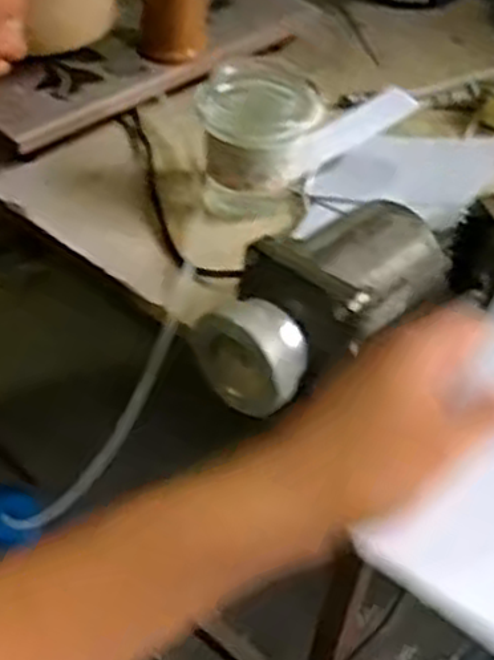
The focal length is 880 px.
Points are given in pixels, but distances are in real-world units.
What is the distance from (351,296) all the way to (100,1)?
1.266 ft

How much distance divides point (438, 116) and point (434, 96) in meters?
0.029

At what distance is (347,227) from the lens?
0.592 m

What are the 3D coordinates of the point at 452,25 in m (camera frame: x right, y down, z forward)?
(0.210, -0.310, 0.992)

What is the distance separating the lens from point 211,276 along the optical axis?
68.5 cm

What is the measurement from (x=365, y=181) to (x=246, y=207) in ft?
0.359

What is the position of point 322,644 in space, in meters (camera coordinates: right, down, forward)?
(0.095, 0.396, 1.081)

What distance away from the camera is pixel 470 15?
100.1cm

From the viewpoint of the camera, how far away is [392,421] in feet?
1.054

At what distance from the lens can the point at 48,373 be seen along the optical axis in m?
1.441

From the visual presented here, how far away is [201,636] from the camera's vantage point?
42.99 inches

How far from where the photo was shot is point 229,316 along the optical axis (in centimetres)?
54.2

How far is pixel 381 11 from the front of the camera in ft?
3.304

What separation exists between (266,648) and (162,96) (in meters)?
0.671

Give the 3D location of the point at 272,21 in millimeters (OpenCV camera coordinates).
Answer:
(23, -301, 934)

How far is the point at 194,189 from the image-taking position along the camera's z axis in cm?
74.6
